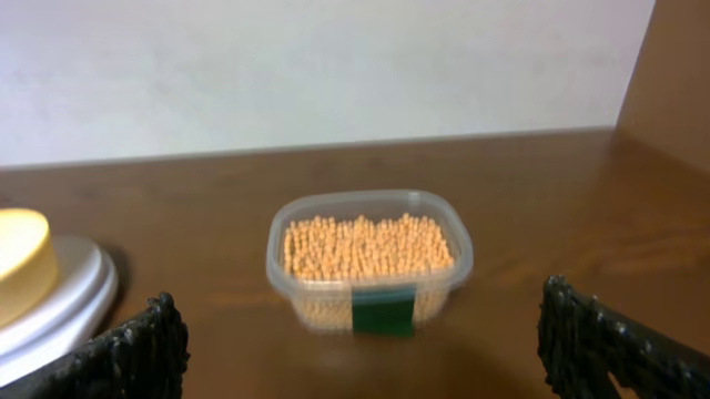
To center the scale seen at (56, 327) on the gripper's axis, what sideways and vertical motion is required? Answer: Left 9.0 inches; down 5.3 inches.
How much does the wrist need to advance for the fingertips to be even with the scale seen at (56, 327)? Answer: 5.3 inches.
